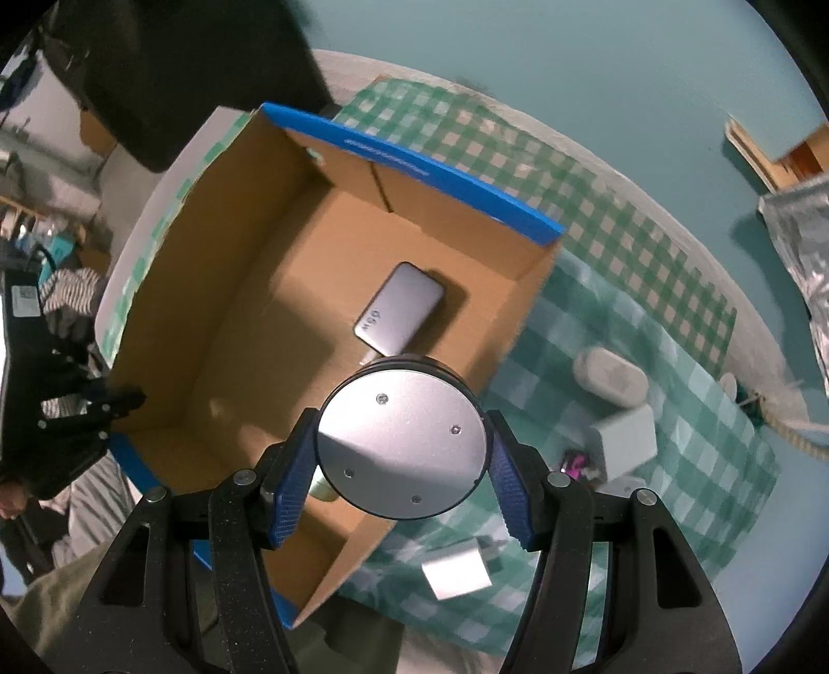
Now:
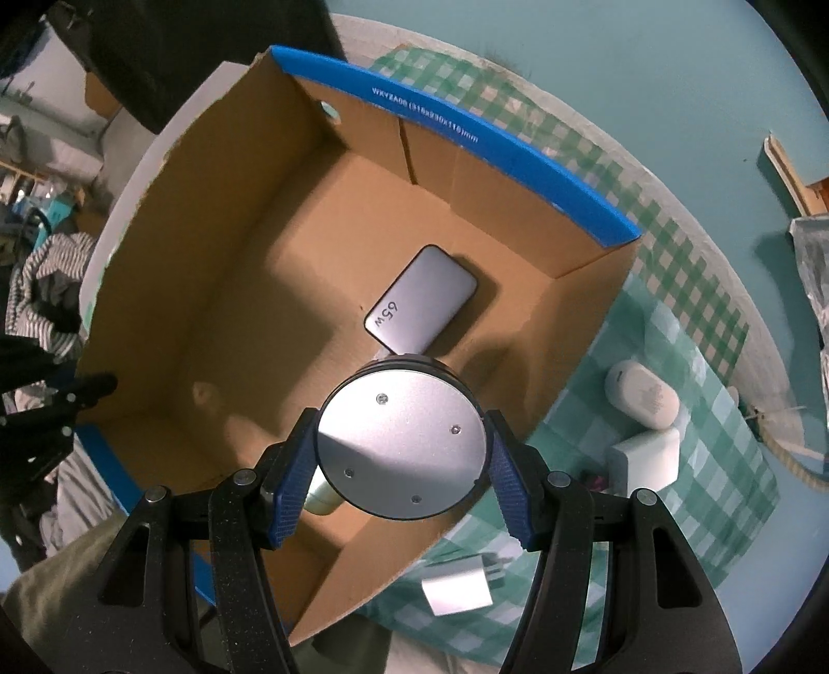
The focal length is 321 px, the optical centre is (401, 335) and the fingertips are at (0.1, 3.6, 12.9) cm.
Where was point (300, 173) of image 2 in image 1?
[294, 209]
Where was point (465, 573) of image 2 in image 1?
[462, 556]
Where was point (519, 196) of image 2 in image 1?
[470, 215]
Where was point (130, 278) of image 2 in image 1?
[151, 307]
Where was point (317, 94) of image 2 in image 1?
[303, 142]
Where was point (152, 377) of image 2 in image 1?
[172, 394]
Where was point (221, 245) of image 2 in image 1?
[230, 273]
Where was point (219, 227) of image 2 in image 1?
[228, 258]
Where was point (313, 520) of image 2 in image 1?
[318, 509]
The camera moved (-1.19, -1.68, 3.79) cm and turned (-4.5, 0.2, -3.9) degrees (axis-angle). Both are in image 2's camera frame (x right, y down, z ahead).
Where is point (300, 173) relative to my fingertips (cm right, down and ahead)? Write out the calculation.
In image 1: (294, 209)
Lens distortion: too large to triangulate
Depth by eye ≈ 23.1 cm
Right of the camera ≈ -8.3 cm
Down from the camera ≈ -13.3 cm
Offset = (right, down, depth) - fingertips = (-8.3, -13.3, 23.1) - (0.1, 3.6, 12.9) = (-8.4, -16.9, 10.2) cm
Is that point where the fingertips would close? no
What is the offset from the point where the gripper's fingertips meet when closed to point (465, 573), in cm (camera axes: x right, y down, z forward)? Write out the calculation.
In image 1: (462, 556)
Lens distortion: too large to triangulate
Depth by eye ≈ 19.6 cm
Right of the camera ≈ 5.0 cm
Down from the camera ≈ 18.6 cm
Offset = (right, down, depth) - fingertips = (5.0, 18.6, 19.6) - (0.1, 3.6, 12.9) = (4.9, 15.0, 6.7) cm
Is that point where the fingertips would close? no
